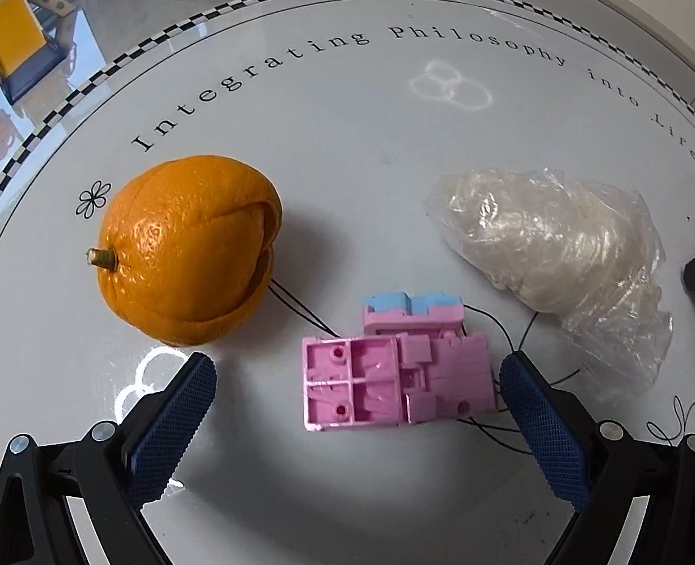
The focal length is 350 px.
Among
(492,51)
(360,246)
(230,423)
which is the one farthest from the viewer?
(492,51)

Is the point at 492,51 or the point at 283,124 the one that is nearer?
the point at 283,124

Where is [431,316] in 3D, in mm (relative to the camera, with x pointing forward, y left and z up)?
(89, -22, -9)

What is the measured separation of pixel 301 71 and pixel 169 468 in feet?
0.657

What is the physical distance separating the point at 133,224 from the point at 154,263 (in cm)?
1.4

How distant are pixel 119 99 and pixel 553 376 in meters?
0.283

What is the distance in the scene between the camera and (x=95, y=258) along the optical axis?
7.7 centimetres

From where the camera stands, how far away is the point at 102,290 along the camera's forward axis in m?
0.089

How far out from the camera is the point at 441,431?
10.8 cm

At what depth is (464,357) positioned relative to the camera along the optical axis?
0.290 ft

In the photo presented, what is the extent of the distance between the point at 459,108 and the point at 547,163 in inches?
2.21

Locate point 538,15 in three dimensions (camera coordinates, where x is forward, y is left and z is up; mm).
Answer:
(240, -193, 271)

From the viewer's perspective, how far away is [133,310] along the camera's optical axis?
0.275ft

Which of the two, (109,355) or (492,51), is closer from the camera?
(109,355)

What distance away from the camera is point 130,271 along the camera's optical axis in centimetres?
8.0

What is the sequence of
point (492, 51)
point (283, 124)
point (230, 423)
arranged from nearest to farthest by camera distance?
point (230, 423) → point (283, 124) → point (492, 51)

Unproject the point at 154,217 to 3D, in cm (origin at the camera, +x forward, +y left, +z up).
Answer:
(8.1, 5.1, 1.7)

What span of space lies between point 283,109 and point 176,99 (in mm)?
71

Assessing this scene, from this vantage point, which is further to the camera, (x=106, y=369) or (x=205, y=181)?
(x=106, y=369)

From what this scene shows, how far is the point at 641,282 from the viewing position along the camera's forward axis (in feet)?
0.279

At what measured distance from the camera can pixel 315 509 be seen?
97mm

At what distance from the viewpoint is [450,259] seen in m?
0.132

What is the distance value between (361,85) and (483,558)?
226mm
